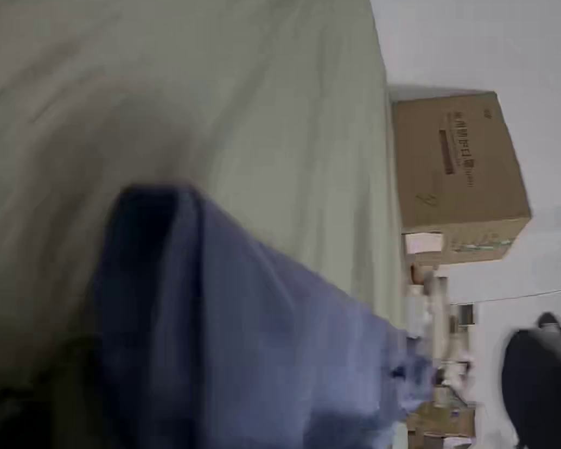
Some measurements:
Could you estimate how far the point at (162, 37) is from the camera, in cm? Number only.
7.6
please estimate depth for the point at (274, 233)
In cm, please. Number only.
14.3
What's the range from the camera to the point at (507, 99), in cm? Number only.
103.2
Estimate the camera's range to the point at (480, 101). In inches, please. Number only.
41.4
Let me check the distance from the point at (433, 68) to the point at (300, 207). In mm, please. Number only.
1170
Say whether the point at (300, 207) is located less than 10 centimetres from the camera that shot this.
no
